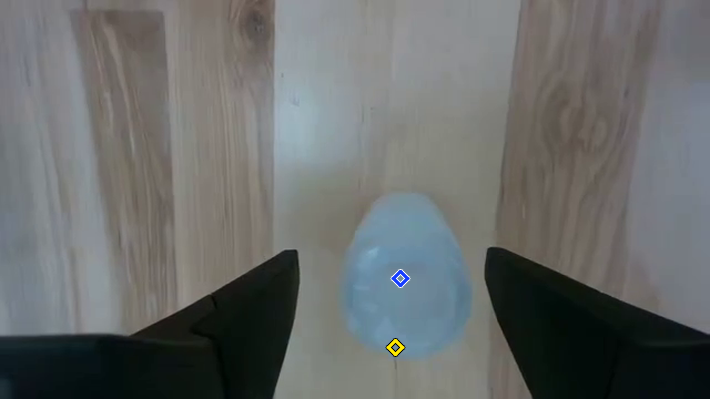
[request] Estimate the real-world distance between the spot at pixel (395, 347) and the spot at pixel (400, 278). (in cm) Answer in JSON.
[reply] {"estimate_cm": 1.9}
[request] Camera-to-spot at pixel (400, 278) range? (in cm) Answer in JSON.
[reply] {"estimate_cm": 9.1}
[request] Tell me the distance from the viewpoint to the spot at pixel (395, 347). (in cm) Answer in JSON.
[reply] {"estimate_cm": 9.5}
